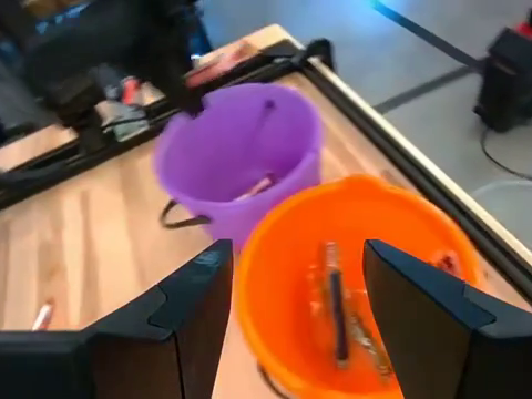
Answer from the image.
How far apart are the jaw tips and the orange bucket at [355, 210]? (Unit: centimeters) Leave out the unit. 20.9
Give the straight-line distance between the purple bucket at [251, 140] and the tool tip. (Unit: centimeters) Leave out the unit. 37.1
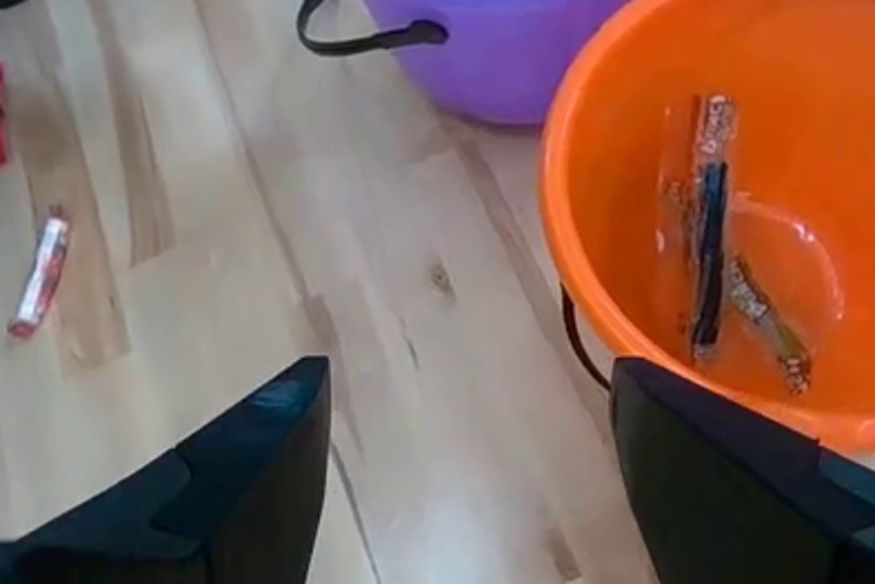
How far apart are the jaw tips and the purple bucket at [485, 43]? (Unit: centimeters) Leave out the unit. 21.2
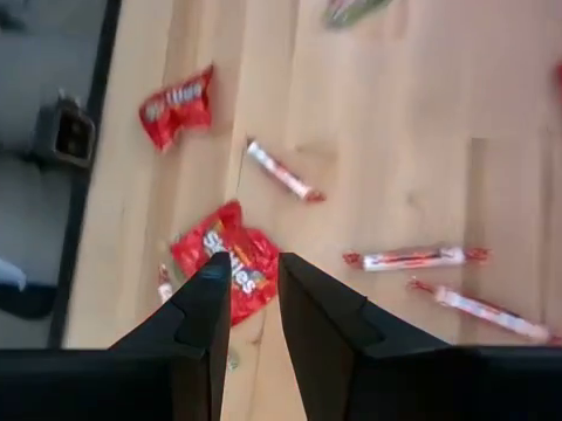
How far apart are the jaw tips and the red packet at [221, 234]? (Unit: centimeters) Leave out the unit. 19.5
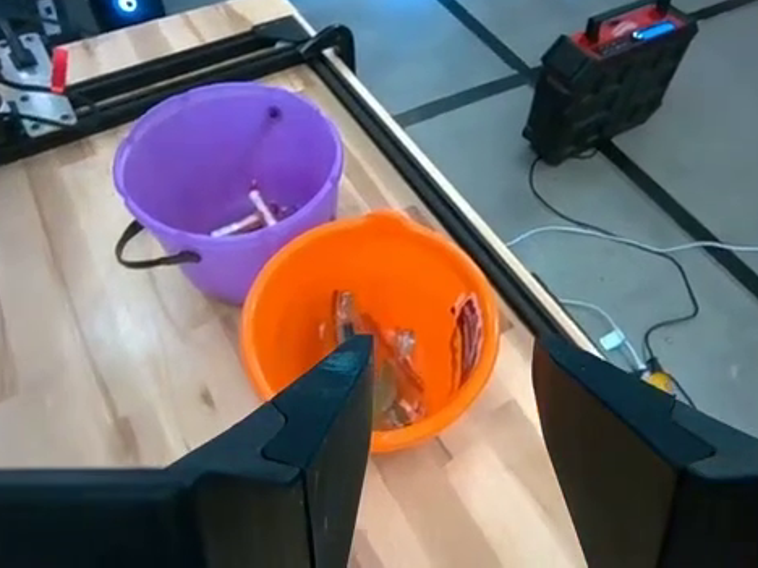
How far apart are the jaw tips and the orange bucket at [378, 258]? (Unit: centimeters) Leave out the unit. 30.1
